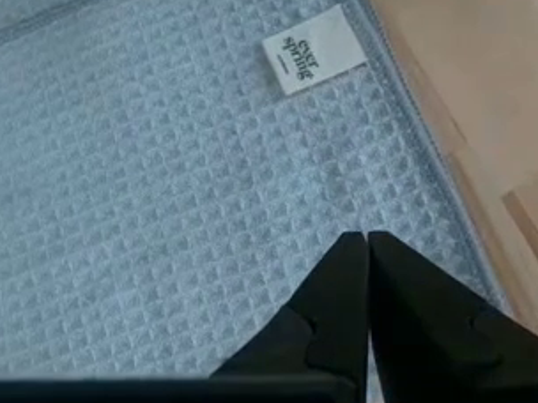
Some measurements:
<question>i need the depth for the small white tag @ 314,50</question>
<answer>Estimated at 8.5 inches.</answer>
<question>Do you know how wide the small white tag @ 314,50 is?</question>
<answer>roughly 1.3 inches</answer>
